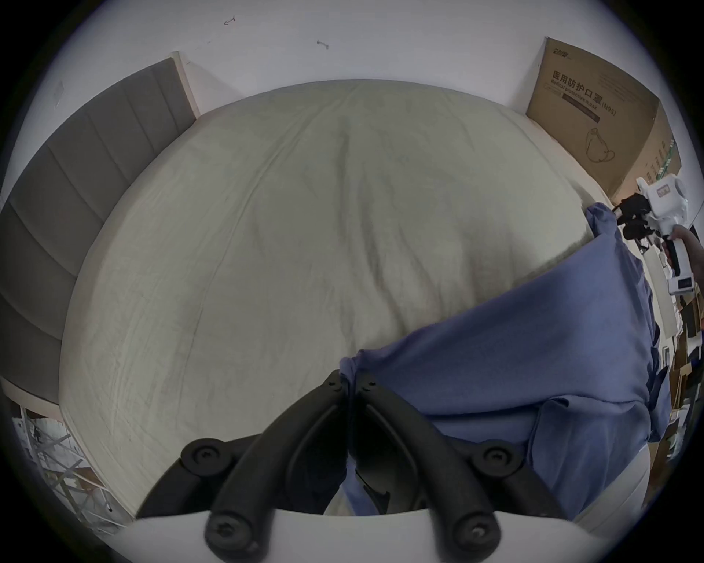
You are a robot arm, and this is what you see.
lens-to-olive bed sheet at column 298, row 236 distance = 16.8 centimeters.
extra camera distance the spot at pixel column 361, row 140 compared to the spot at pixel column 184, row 234 = 5.9 centimeters.
front-most of the blue short-sleeved cotton shirt at column 513, row 365, the spot at pixel column 485, row 122 = The blue short-sleeved cotton shirt at column 513, row 365.
